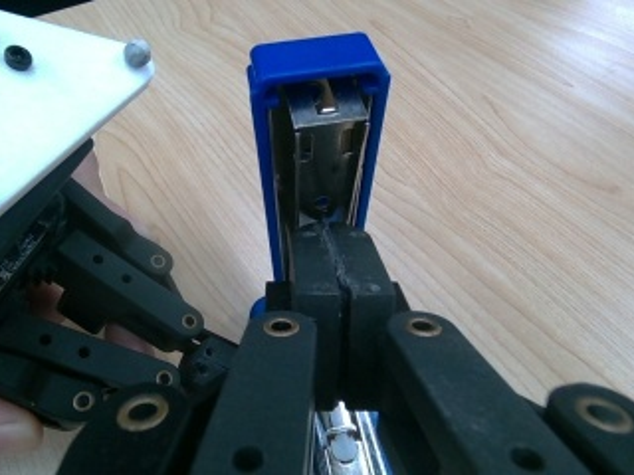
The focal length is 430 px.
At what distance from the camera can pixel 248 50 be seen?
1.045ft

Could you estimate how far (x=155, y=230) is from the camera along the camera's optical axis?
0.220 meters

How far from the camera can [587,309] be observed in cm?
20.1

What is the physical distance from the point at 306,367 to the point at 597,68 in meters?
0.350

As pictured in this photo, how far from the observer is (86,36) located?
8.7cm

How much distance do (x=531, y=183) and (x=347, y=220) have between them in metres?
0.175

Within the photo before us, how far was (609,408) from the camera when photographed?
0.057m

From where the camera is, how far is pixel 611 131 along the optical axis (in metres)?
0.273

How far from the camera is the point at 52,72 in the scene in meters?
0.079

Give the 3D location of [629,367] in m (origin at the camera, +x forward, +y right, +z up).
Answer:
(0.186, 0.130, -0.054)

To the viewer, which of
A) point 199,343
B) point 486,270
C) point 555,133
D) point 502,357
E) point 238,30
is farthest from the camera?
point 238,30

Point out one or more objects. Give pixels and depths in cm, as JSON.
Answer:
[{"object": "raised lid", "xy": [319, 149], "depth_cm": 9.2}]

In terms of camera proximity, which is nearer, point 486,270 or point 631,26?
point 486,270

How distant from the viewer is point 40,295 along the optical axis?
0.463ft

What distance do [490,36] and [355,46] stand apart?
0.302 m

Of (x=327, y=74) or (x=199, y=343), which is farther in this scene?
(x=199, y=343)

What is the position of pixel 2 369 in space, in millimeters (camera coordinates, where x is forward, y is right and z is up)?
(97, -74, -31)
